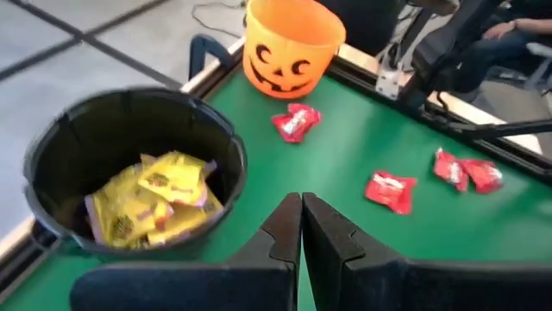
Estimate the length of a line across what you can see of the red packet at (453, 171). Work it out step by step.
Physical size ≈ 7.4 cm
Edge pixels: (435, 159), (469, 182)
Size in the image = √((469 − 435)² + (182 − 159)²) = 41 px
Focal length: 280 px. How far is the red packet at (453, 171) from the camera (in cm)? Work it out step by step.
Distance from the camera = focal length × physical size / size in the image = 280 × 7.4 / 41 = 50.5 cm
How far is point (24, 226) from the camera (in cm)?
29.4
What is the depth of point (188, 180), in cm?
30.6
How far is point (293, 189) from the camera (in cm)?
42.6
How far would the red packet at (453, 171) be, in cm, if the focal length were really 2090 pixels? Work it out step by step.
Distance from the camera = focal length × physical size / size in the image = 2090 × 7.4 / 41 = 377.2 cm
